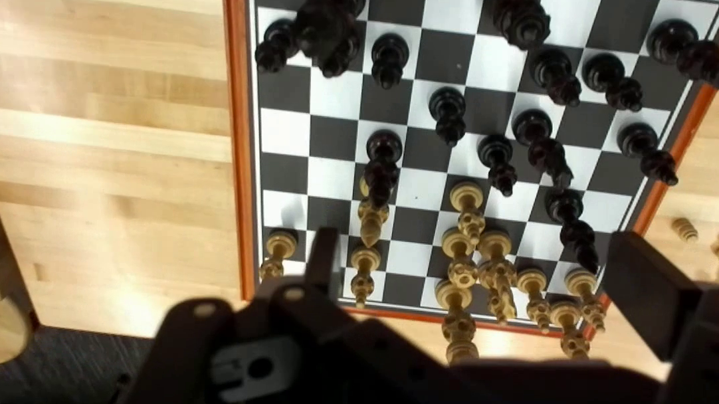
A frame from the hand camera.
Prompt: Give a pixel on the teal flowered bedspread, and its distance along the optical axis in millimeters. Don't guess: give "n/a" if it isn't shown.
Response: n/a

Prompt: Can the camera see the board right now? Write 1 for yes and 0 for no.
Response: 1

